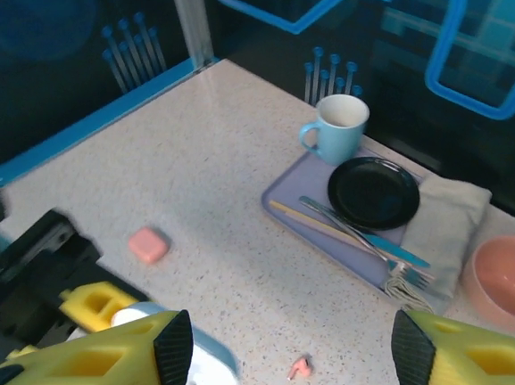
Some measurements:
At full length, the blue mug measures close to 0.116 m.
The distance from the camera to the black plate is 0.580 m.
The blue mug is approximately 0.082 m in width.
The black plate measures 0.146 m across.
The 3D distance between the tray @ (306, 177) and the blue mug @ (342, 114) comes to 0.124 m.
